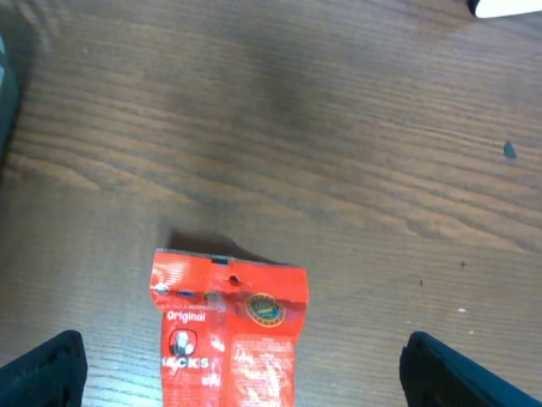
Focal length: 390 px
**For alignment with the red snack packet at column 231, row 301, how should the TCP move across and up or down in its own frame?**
0.2 inches to the left; 3.6 inches down.

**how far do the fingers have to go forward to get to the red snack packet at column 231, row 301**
5.3 inches.

